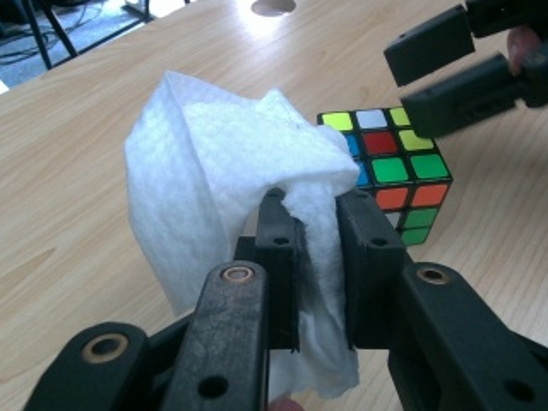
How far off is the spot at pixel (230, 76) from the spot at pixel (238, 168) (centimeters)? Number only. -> 25.9
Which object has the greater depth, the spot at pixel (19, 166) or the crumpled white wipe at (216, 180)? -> spot at pixel (19, 166)
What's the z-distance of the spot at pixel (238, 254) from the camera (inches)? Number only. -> 3.4
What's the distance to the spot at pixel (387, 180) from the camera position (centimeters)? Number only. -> 16.8
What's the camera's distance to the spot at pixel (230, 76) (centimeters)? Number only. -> 32.7
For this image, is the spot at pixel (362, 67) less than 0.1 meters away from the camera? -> no
